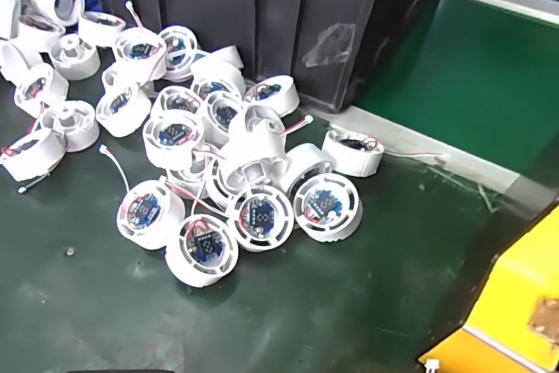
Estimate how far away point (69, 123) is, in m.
0.423
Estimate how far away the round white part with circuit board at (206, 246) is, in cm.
34.5
